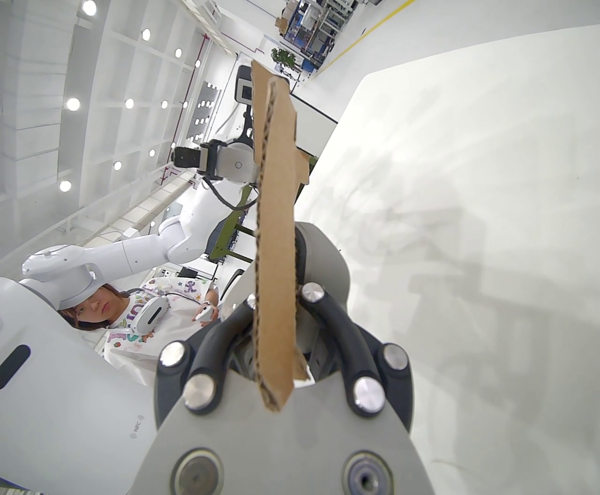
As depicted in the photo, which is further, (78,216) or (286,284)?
(78,216)

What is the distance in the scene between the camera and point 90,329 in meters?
0.76

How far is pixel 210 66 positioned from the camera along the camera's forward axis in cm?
567.8

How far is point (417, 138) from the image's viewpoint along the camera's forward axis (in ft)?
0.91

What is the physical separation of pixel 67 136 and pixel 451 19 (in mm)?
5828

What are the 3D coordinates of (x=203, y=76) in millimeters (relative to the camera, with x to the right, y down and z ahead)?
(-2461, -4316, 5796)

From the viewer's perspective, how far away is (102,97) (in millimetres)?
3928

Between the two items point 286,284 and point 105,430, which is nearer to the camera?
point 286,284

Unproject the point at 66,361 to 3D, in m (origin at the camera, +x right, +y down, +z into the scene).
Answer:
(-0.385, 0.211, 0.341)

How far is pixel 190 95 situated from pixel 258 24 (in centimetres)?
280.9

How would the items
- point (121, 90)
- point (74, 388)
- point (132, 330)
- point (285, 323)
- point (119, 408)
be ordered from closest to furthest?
point (285, 323)
point (74, 388)
point (119, 408)
point (132, 330)
point (121, 90)

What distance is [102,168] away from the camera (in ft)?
15.26

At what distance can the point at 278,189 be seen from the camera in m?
0.07

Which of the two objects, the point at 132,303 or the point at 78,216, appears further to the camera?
the point at 78,216

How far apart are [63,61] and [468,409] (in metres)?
5.55

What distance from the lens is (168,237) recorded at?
1.795 ft

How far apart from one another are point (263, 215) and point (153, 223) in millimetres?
6977

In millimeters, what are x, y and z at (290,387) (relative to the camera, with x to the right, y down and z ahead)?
(-1, 43, 62)

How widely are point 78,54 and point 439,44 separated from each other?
523.2 cm

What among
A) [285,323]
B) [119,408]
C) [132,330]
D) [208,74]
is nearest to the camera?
[285,323]

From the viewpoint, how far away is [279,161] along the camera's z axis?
75 mm

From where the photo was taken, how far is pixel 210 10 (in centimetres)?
439.0

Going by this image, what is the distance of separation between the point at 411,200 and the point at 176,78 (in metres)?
7.09
